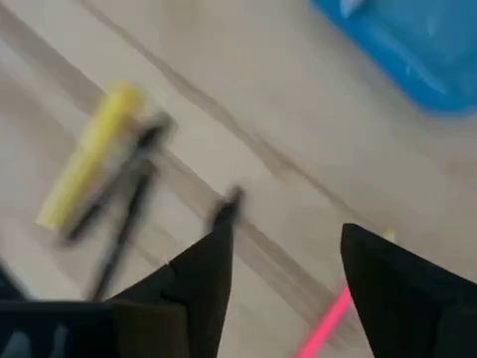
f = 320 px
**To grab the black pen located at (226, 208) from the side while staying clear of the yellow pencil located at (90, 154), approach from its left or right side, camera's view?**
right

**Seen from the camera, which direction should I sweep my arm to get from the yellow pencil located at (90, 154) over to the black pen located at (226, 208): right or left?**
right

